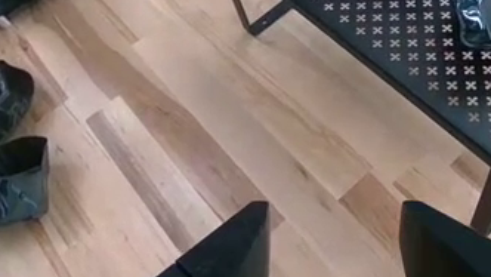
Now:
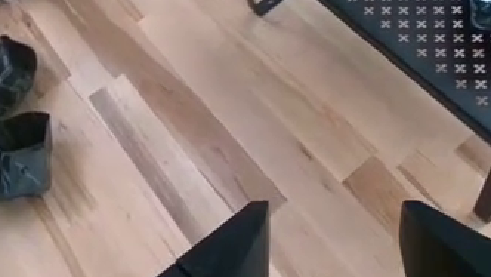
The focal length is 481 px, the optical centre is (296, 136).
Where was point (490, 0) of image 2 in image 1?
[478, 19]
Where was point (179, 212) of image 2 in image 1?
[177, 233]
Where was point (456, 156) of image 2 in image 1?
[451, 171]
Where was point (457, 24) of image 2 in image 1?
[448, 42]
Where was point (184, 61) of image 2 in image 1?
[179, 82]
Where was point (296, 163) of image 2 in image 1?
[293, 182]
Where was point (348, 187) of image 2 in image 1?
[345, 205]
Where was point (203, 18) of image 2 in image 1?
[198, 39]
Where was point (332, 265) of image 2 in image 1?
out of view
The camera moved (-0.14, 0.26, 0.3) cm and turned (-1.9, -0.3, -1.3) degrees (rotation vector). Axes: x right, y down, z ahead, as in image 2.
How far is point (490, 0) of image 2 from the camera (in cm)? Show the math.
Match in image 1: (478, 19)
Lens distortion: small
With the camera's turn undone = (478, 19) rotated by (1.9, 0.3, 1.3) degrees = (485, 6)
Shift in y = 6 - 0 = 6 px, too small to triangulate
Estimated depth ≈ 27.5 cm
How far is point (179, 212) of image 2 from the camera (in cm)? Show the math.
Match in image 1: (177, 233)
Lens distortion: small
With the camera's turn undone = (177, 233) rotated by (1.9, 0.3, 1.3) degrees = (178, 214)
Shift in y = 214 - 212 = 2 px, too small to triangulate
Estimated depth ≈ 42.9 cm
